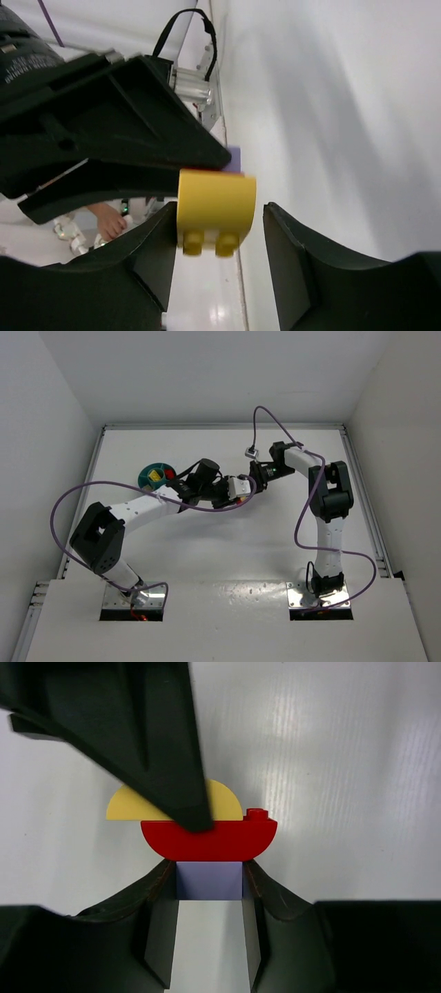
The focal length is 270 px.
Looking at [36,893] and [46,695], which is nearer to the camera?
[46,695]

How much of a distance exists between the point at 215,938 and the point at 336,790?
0.623 feet

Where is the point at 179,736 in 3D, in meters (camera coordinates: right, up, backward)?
(-0.018, 0.038, -0.111)

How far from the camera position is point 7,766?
352 mm

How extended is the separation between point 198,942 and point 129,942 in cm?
23.3

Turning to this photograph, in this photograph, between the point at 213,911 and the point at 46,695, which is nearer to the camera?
the point at 46,695

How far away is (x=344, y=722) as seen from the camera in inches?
10.03

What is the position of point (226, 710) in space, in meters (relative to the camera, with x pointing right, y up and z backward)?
(0.004, 0.123, -0.284)

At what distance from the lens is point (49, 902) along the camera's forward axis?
0.33 meters

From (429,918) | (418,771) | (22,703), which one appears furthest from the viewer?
(418,771)

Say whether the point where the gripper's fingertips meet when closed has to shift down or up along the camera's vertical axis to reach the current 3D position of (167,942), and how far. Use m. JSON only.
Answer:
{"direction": "down", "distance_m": 0.028}

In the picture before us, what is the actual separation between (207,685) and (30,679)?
8.92 inches

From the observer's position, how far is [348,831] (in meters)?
0.25

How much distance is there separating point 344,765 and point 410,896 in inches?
5.15

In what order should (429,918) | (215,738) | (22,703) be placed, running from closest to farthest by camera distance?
(429,918), (22,703), (215,738)

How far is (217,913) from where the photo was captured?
0.909 feet

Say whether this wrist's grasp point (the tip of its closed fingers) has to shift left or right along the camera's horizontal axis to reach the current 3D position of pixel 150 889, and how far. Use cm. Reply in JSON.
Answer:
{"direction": "left", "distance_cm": 1.9}

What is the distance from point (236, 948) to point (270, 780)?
0.564ft

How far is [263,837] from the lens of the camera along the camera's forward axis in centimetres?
12.4

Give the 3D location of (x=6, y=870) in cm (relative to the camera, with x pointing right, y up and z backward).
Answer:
(-27.9, -5.5, -34.6)

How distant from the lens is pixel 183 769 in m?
0.11

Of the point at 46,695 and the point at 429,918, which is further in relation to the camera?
the point at 46,695

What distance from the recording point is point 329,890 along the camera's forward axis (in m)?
0.25

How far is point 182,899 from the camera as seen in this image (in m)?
0.13

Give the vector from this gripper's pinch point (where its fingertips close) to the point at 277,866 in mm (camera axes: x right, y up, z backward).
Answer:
(60, -19, -115)

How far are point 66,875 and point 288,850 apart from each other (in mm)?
263

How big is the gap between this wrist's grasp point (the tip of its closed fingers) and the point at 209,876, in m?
0.02
